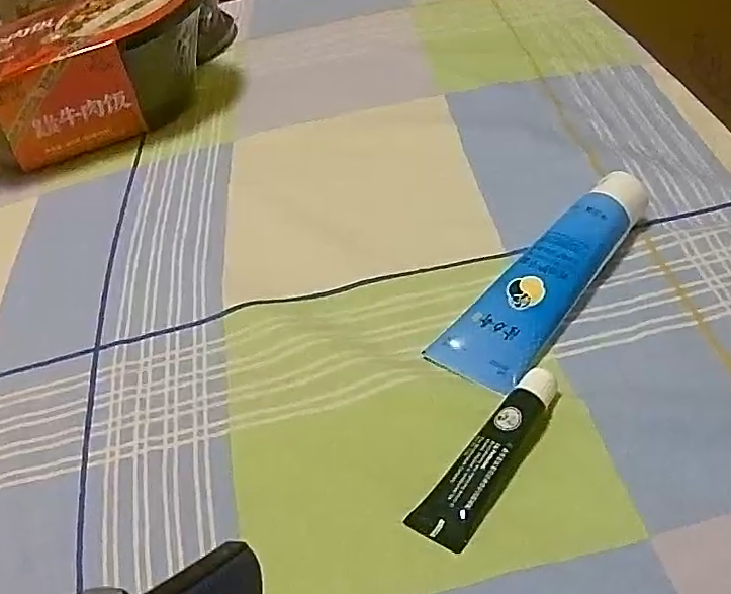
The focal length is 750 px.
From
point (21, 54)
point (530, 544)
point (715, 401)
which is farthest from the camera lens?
point (21, 54)

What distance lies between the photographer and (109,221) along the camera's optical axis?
0.458 meters

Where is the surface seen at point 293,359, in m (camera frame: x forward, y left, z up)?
(0.343, 0.033, -0.028)

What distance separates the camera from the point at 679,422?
0.279 metres

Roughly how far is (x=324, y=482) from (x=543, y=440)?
0.290 feet

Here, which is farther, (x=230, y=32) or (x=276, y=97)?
(x=230, y=32)

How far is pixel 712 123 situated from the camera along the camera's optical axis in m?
0.436

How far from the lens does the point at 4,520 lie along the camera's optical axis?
0.304 metres

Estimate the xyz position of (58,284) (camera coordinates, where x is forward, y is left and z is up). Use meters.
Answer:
(0.422, 0.183, 0.010)

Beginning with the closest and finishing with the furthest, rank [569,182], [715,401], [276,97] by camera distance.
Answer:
[715,401] → [569,182] → [276,97]

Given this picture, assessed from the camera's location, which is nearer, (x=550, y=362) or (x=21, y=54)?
(x=550, y=362)

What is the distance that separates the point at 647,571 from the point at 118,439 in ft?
0.759

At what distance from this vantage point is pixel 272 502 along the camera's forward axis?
0.288 m

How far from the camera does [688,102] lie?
45.7 cm

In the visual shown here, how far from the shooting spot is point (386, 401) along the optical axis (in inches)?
12.41

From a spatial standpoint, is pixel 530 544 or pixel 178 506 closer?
pixel 530 544

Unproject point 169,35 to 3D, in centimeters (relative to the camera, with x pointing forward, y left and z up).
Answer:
(48.2, 13.8, 17.7)

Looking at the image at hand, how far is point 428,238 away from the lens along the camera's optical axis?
39.2cm

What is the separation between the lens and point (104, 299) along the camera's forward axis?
40.4cm

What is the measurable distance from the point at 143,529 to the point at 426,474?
0.389 ft

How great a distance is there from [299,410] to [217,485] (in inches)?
1.91

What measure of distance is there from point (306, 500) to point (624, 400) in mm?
134

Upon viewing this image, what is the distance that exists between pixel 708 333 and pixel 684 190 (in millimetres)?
111
